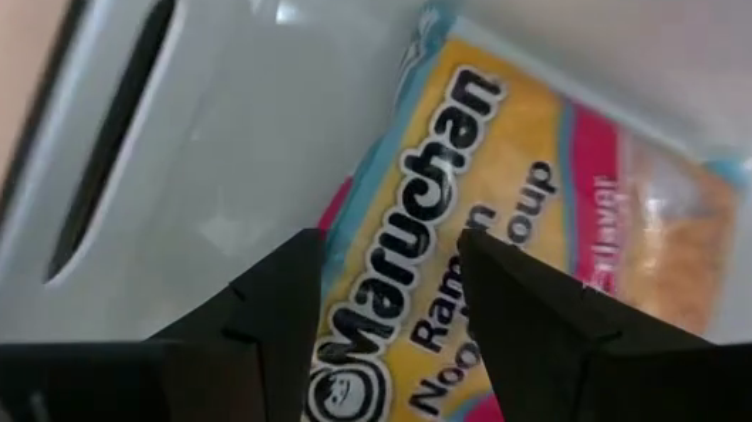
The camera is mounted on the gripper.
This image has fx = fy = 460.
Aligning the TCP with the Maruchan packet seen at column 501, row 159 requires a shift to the right.
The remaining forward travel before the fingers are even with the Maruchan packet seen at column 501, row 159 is 1.2 cm.
